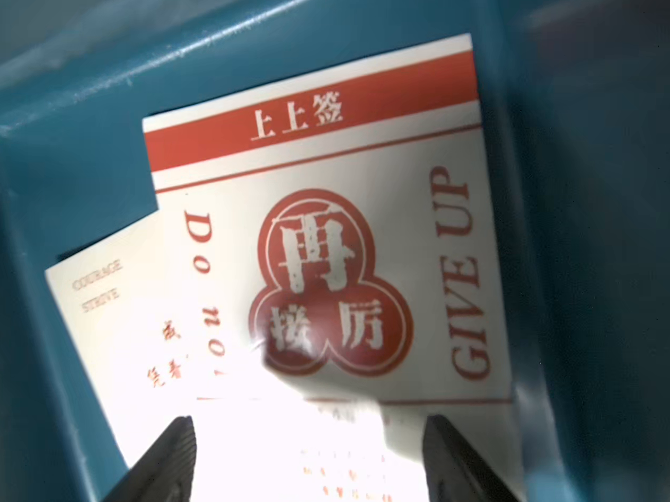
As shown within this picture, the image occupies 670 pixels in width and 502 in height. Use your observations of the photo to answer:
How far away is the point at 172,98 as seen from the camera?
10.6 cm

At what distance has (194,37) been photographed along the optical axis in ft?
0.333

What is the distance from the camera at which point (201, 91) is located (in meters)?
0.105

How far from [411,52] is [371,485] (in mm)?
121

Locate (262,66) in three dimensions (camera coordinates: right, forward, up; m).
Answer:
(-0.022, 0.102, 0.051)

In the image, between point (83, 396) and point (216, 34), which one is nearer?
point (216, 34)

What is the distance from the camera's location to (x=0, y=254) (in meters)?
0.115

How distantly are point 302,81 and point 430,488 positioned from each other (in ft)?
0.351

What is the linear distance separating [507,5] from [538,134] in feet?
0.101

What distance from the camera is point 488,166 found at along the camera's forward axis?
100mm

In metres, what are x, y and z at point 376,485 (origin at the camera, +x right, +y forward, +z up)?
(0.012, 0.117, -0.069)

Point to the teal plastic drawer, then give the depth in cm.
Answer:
(37, 154), 11.4 cm

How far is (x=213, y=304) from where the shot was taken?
0.381 feet

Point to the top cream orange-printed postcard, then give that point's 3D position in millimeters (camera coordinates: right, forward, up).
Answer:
(324, 253), at (-4, 108, -1)

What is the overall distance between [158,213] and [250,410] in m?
0.070

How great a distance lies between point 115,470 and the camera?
0.134 metres

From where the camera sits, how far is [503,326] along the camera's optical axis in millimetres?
105

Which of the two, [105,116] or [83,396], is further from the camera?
[83,396]
